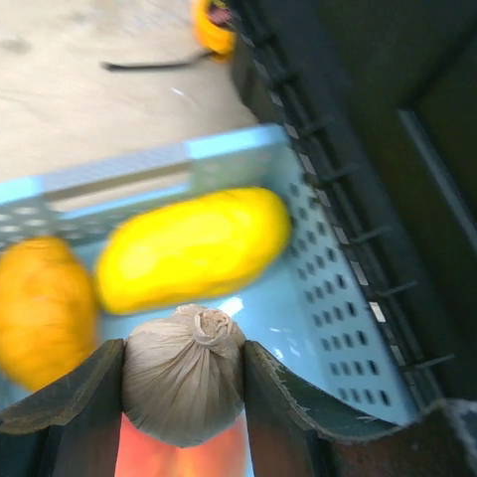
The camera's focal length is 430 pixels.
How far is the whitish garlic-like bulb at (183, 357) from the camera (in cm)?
13.4
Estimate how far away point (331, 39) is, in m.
0.183
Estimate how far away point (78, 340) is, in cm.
23.4
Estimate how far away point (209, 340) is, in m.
0.134
